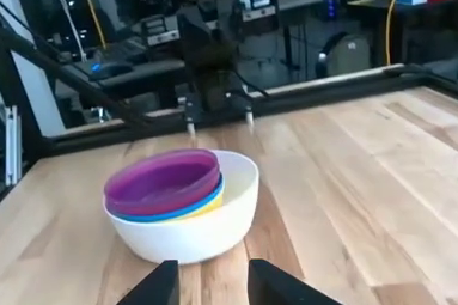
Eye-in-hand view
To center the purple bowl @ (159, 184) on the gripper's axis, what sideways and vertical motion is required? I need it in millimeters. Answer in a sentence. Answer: To center the purple bowl @ (159, 184) on the tool axis, the gripper moves 33 mm left and 74 mm down.
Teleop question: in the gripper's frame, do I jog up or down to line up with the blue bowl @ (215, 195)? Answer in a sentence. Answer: For pointing at the blue bowl @ (215, 195), the required vertical shift in the end effector's frame is down.
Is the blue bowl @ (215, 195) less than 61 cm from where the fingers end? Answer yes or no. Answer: Yes
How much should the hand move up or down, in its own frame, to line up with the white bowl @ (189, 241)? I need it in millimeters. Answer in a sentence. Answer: The up/down move of the end effector in its own frame that lines it up with the white bowl @ (189, 241) is 90 mm down.
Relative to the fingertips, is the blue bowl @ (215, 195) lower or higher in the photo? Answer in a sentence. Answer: The blue bowl @ (215, 195) is higher in the photo.
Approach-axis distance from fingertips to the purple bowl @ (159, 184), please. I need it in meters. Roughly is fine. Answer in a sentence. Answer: Ignoring sideways offset, the purple bowl @ (159, 184) is ahead of the fingertips along the gripper's axis by 0.33 m.
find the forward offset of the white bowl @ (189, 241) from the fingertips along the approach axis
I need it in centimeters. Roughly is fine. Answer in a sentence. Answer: Only counting the approach direction, the white bowl @ (189, 241) is forward of the fingertip plane by 21 cm.
